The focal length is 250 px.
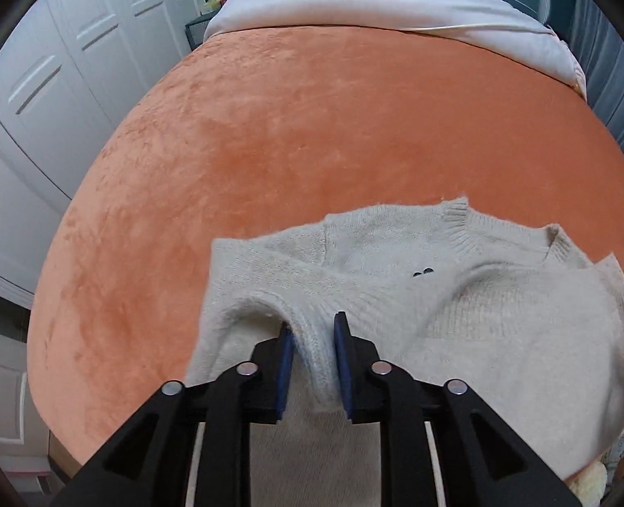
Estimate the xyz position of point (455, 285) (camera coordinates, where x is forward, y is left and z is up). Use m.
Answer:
(0.163, -0.105, -0.023)

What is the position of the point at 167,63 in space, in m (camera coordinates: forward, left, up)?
(0.991, 0.855, 1.130)

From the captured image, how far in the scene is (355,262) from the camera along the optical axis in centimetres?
18.6

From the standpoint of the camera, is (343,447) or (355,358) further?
(343,447)

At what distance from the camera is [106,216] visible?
0.839ft

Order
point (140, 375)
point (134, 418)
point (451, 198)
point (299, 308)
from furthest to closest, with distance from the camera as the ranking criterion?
point (451, 198) → point (140, 375) → point (299, 308) → point (134, 418)

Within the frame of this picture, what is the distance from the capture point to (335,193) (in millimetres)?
245

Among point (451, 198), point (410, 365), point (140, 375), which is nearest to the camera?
point (410, 365)

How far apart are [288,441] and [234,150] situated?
0.984ft

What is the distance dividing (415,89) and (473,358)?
408mm

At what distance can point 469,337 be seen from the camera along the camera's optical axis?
15.4 cm

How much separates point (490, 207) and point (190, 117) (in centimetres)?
44.1

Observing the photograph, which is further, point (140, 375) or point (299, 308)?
point (140, 375)

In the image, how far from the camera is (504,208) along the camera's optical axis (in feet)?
0.754

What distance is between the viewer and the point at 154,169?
0.928 ft

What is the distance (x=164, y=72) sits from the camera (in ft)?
3.294

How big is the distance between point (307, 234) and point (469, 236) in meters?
0.140

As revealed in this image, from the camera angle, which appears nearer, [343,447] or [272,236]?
[343,447]

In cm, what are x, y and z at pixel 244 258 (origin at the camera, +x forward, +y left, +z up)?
(18.3, 5.0, -0.4)

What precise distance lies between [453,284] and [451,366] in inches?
2.33

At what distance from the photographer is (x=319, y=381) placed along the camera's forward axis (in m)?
0.104

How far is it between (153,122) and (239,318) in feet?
1.346

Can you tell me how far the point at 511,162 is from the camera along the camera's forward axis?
262 mm
